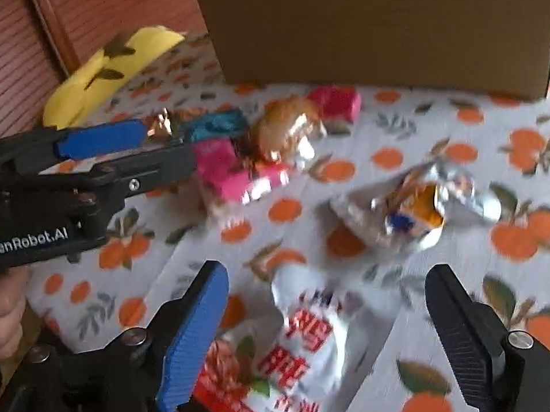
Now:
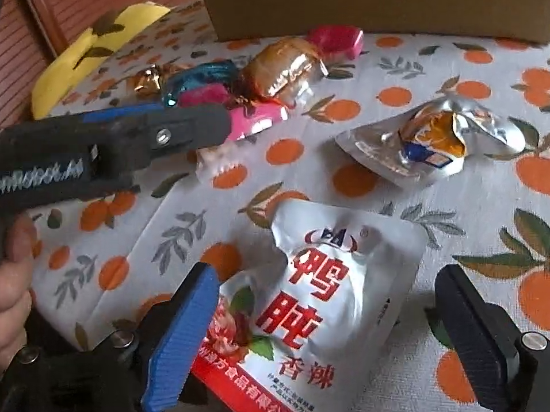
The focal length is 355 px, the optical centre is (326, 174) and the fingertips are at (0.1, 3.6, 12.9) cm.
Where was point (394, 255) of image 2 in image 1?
[372, 320]
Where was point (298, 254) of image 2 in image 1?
[292, 312]
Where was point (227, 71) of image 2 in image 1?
[235, 121]
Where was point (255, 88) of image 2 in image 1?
[260, 150]
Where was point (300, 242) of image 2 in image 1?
[295, 301]
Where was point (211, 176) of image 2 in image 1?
[219, 229]
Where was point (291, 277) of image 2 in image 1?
[286, 332]
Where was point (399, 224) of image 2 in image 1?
[378, 292]
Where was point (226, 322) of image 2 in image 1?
[232, 364]
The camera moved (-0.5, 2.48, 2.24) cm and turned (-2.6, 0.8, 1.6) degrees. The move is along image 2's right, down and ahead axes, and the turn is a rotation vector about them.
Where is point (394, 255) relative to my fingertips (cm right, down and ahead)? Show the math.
Same point in image 1: (372, 320)
Lens distortion: too large to triangulate
Depth by eye: about 12.2 cm
Right of the camera = (x - centre x) * depth / focal length = (394 - 326) * 12.2 / 355 = 2.3 cm
Down from the camera = (y - centre y) * depth / focal length = (255 - 174) * 12.2 / 355 = 2.8 cm
From the fingertips = (right, down, depth) - fingertips = (2.3, 2.8, 12.2) - (0.1, 3.6, 12.9) = (2.2, -0.8, -0.7) cm
Would closing now pinch that exact spot? maybe
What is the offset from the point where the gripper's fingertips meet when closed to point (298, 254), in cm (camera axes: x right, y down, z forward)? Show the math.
Same point in image 1: (292, 312)
Lens distortion: too large to triangulate
Depth by eye: about 12.1 cm
Right of the camera = (x - centre x) * depth / focal length = (298 - 326) * 12.1 / 355 = -1.0 cm
Down from the camera = (y - centre y) * depth / focal length = (254 - 174) * 12.1 / 355 = 2.7 cm
From the fingertips = (right, down, depth) - fingertips = (-1.0, 2.7, 12.1) - (0.1, 3.6, 12.9) = (-1.1, -0.9, -0.8) cm
Would closing now pinch that exact spot? maybe
